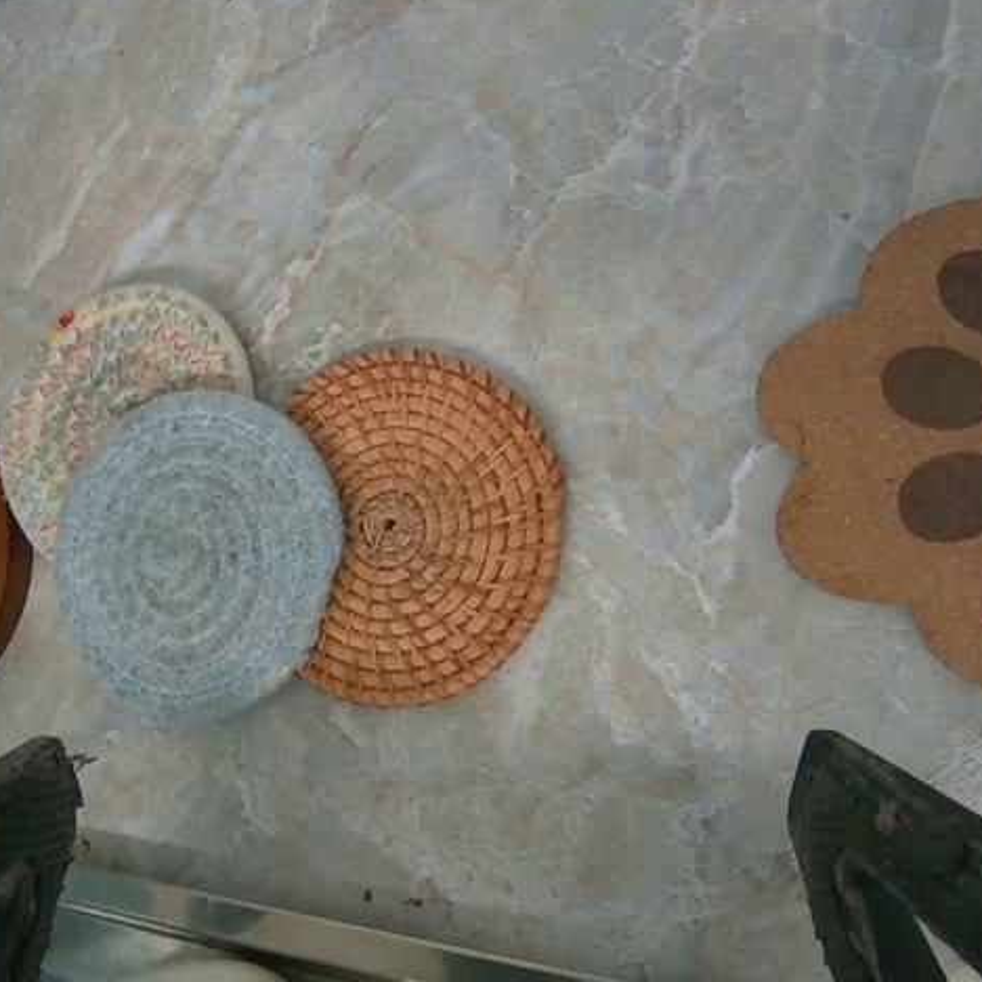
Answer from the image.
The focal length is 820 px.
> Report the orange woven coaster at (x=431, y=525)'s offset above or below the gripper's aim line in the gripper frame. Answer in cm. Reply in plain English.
Move 4.5 centimetres down.
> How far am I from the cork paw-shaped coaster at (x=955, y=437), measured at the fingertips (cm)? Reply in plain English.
My estimate: 16.7 centimetres.
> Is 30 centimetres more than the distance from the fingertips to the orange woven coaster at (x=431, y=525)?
Yes.
